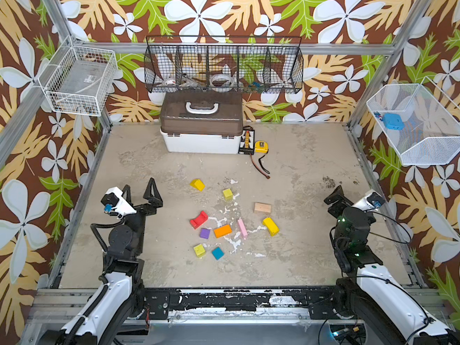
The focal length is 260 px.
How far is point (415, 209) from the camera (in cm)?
86.8
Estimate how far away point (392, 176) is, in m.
0.990
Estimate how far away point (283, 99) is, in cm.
116.3
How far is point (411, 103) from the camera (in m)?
0.884
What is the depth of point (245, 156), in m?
1.109
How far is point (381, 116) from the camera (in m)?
0.903
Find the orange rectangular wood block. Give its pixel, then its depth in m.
(220, 232), 0.896 m
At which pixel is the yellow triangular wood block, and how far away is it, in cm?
(196, 183), 100.4 cm
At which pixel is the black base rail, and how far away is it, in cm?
(314, 303), 75.9 cm
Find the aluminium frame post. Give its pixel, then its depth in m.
(406, 37), 0.905 m
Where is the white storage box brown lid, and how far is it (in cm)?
(192, 121), 95.5 cm
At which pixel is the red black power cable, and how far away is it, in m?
(265, 170), 1.056 m
